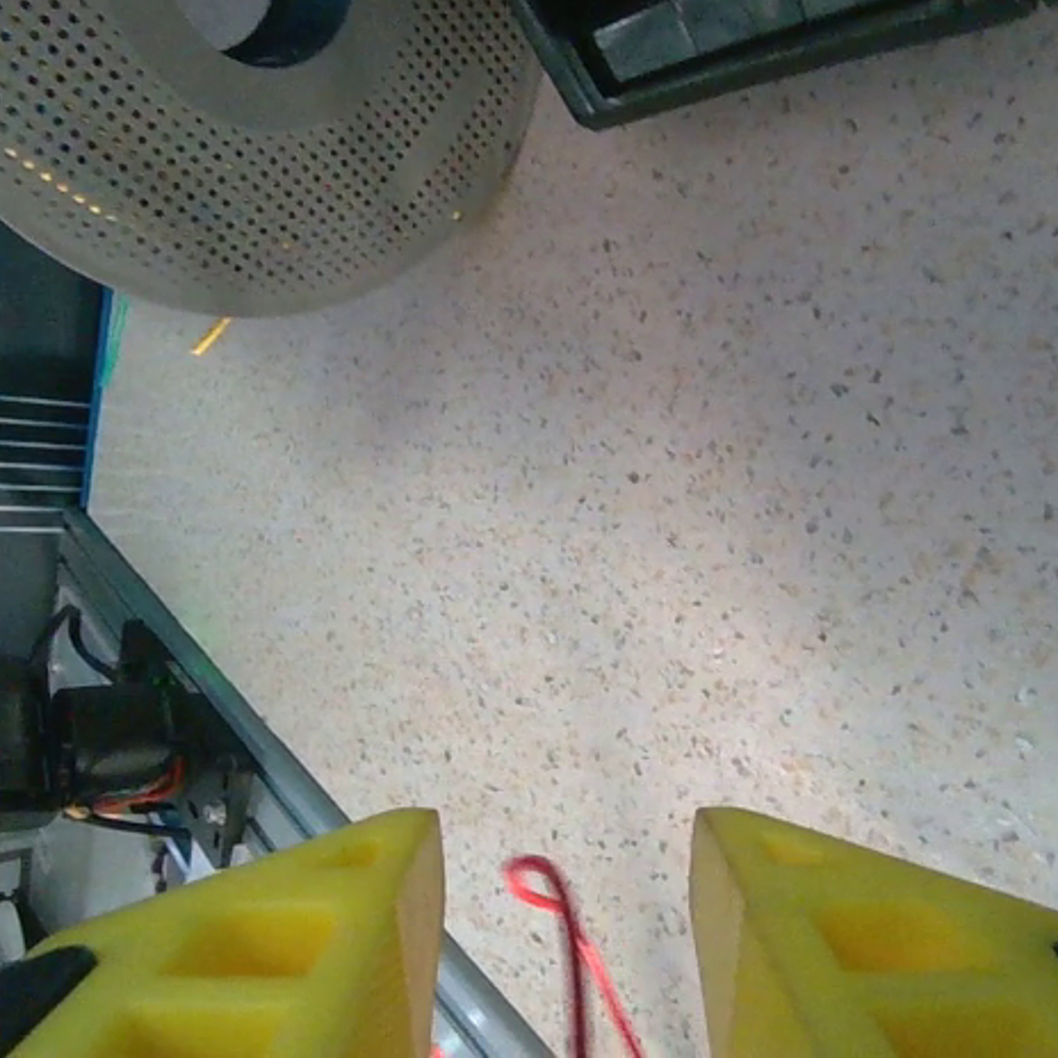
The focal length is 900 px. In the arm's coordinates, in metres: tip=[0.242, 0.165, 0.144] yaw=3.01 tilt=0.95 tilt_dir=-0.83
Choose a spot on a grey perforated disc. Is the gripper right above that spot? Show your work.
Grey perforated disc: pixel (208, 147)
Going straight down, the gripper lands at: (1043, 722)
Error right in the picture ≈ -0.173 m
Error up in the picture ≈ 0.156 m
Picture right, in the arm's axes = (cos(yaw), sin(yaw)) = (cos(3.01), sin(3.01)) = (-0.991, 0.131)
Picture up, in the arm's axes = (-sin(yaw), cos(yaw)) = (-0.131, -0.991)
Move = error right × picture right + error up × picture up = -0.173 × (-0.991, 0.131) + 0.156 × (-0.131, -0.991) = (0.151, -0.177) m
New position = tip + move = (0.242, 0.165) + (0.151, -0.177) = (0.393, -0.012) m
Length of the move = √(0.151² + (-0.177)²) = 0.233 m
Lined up (within 0.02 m)? 0.233 ≥ 0.02, so no
